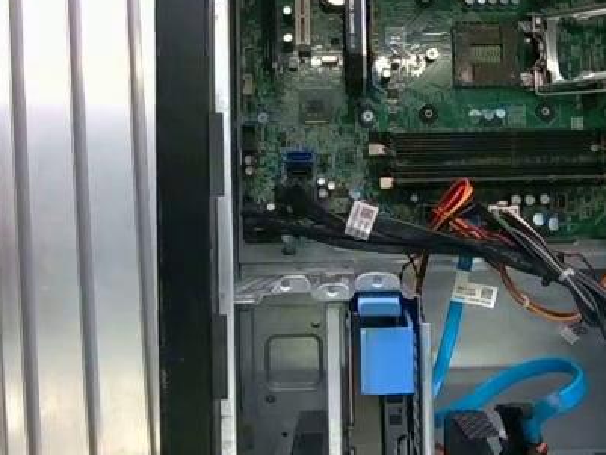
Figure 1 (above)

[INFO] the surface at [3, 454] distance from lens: 41.2 centimeters.
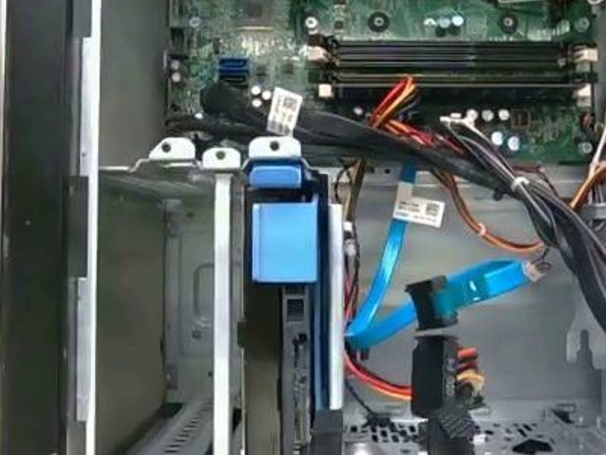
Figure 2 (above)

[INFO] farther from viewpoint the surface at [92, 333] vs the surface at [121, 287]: The surface at [121, 287].
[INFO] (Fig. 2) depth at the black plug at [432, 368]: 17.8 centimeters.
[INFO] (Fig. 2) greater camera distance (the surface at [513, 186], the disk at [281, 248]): The surface at [513, 186].
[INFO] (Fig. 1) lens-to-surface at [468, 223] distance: 32.8 centimeters.
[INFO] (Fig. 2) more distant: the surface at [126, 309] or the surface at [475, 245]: The surface at [475, 245].
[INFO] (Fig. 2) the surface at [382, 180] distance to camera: 34.9 centimeters.
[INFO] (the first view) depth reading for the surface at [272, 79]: 38.1 centimeters.
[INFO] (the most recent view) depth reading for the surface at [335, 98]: 33.5 centimeters.
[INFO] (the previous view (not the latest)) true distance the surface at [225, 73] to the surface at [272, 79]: 15.2 centimeters.
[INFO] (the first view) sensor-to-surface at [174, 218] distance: 22.5 centimeters.
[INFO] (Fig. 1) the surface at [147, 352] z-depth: 40.4 centimeters.
